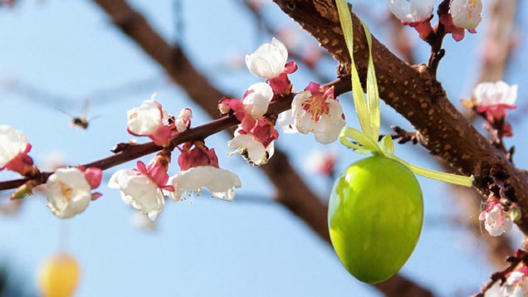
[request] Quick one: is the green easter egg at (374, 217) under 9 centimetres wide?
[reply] Yes.
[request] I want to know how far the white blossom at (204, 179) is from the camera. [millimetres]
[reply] That's 323 millimetres.
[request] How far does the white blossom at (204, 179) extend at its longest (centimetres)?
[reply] Maybe 2.8 centimetres.
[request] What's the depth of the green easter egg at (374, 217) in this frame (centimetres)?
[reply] 31.8 centimetres.
